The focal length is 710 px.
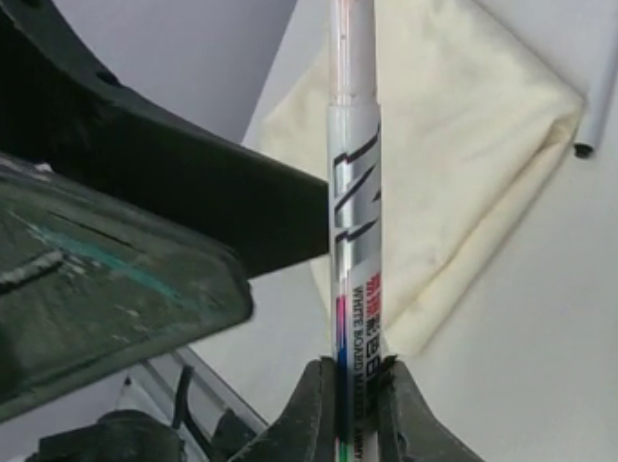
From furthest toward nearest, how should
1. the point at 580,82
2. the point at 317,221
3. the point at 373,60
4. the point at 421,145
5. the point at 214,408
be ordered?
the point at 214,408 → the point at 421,145 → the point at 580,82 → the point at 317,221 → the point at 373,60

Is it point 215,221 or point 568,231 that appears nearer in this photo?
point 215,221

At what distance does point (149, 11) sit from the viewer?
2.150 ft

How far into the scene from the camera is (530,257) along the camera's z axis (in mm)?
350

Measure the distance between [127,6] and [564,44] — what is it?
41.0 cm

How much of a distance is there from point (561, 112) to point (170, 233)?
0.27m

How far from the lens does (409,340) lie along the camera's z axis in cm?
39.0

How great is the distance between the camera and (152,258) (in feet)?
0.40

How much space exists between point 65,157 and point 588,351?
0.23 m

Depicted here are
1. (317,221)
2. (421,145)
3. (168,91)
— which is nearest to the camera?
(317,221)

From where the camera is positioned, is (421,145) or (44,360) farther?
(421,145)

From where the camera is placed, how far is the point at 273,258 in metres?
0.17

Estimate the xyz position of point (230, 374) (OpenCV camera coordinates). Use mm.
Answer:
(-61, 114, 558)

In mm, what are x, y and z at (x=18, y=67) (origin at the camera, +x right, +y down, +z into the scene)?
(-73, -41, 189)

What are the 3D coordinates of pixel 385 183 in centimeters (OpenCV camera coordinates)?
(4.9, -3.0, 44.6)

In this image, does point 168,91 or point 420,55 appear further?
point 168,91

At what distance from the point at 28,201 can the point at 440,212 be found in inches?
11.47

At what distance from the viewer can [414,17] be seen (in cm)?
46.6

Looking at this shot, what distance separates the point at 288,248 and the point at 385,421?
0.07 m

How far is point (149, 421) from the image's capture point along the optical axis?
39.0 centimetres

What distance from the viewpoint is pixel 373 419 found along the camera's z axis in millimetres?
129

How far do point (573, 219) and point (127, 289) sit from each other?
0.869 feet

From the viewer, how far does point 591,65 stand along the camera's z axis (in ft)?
1.17
